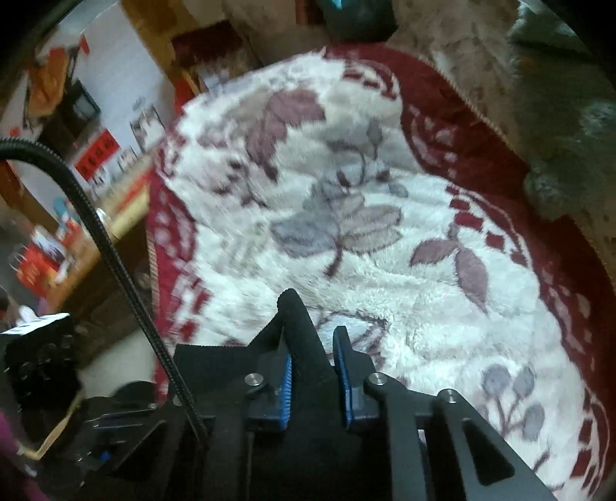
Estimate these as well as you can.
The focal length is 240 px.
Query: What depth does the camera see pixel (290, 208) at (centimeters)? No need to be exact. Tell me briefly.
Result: Around 26cm.
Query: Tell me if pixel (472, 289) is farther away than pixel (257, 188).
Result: No.
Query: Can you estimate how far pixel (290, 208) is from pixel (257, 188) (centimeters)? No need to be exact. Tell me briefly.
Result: The distance is about 5cm.
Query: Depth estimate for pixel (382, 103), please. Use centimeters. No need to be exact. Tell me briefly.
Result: Its depth is about 23cm.
